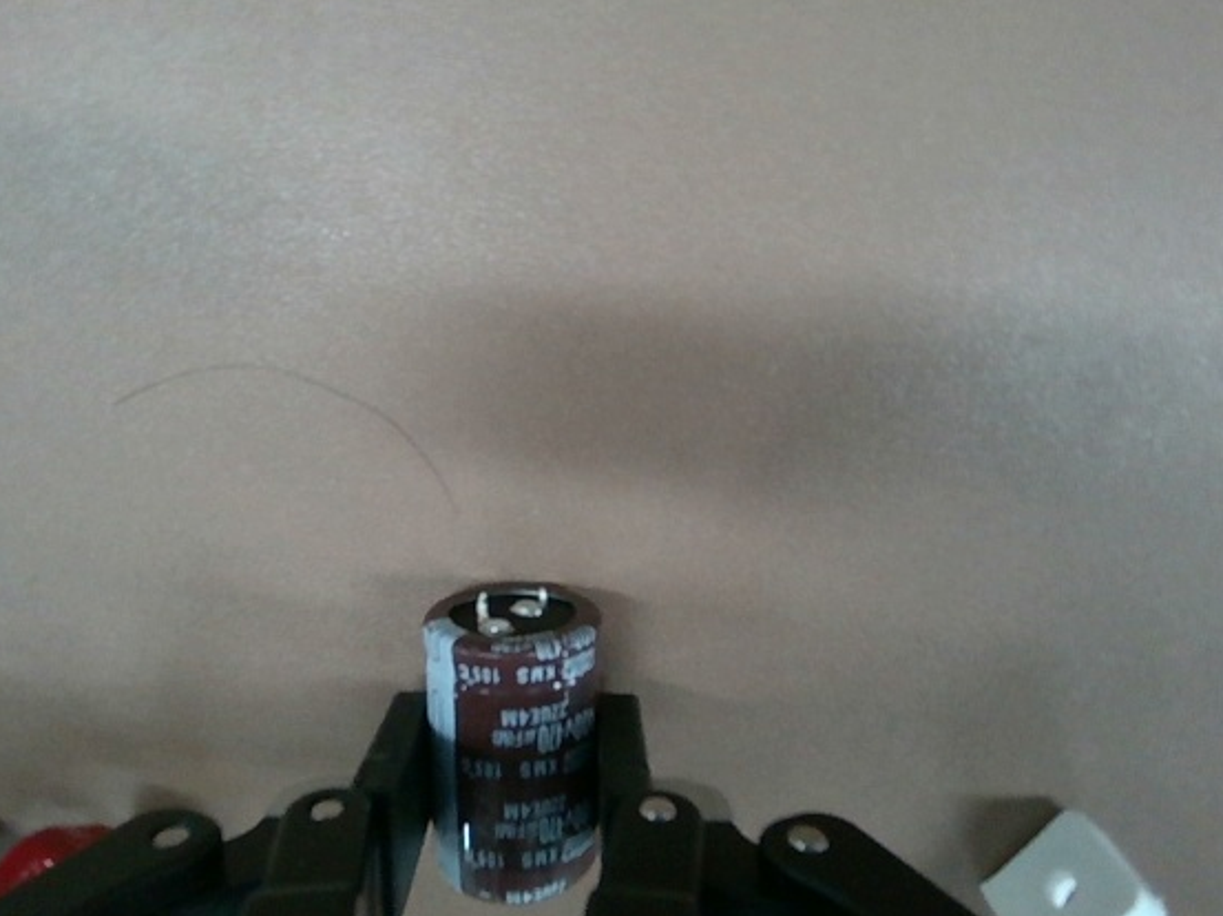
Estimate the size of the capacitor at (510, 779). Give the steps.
Real size ≈ 5.3 cm
Endpoints: (510, 583), (510, 903)
Size in the image = 903 - 583 = 320 px
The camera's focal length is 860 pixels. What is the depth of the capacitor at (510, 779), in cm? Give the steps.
Distance = focal length · real size / size in the image = 860 · 5.3 / 320 = 14.2 cm
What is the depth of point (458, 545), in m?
0.16
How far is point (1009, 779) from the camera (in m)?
0.17
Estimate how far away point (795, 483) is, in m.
0.16
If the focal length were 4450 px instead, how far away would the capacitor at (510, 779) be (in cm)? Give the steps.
Distance = focal length · real size / size in the image = 4450 · 5.3 / 320 = 73.7 cm
